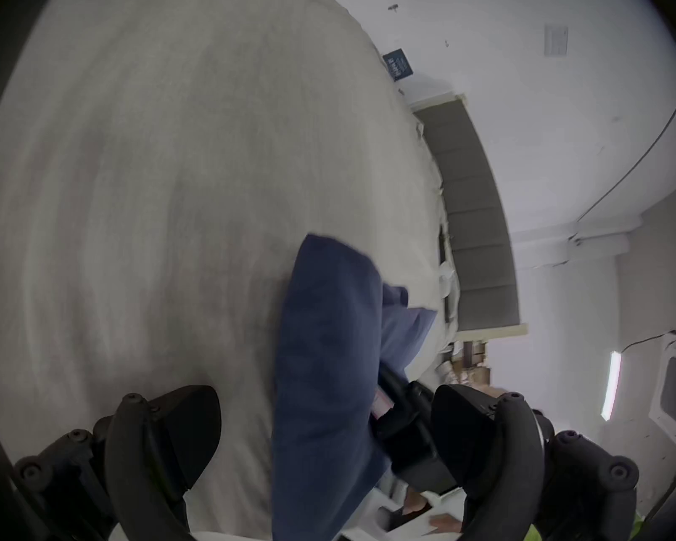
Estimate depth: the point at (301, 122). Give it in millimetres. Somewhere near 161 millimetres.
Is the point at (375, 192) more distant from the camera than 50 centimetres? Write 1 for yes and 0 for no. 0
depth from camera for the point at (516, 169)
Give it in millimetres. The camera is 1697 millimetres from the point at (516, 169).
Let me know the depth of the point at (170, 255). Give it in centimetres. That's 7.7 centimetres.
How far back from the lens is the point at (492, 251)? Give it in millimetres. The depth is 822 millimetres.
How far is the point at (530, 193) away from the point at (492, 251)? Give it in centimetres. Close to 227.8 centimetres.
